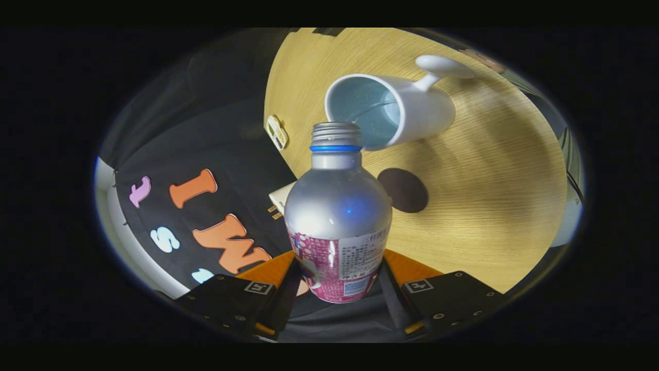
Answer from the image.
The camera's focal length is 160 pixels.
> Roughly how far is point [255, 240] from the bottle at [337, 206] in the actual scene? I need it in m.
~0.686 m
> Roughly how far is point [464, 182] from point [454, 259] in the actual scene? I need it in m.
~0.254 m
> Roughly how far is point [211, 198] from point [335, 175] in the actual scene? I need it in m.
~0.743 m
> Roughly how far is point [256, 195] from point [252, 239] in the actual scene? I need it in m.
~0.264 m
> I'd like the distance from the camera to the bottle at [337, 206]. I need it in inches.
~2.9 in
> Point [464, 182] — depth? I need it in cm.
~18.3 cm
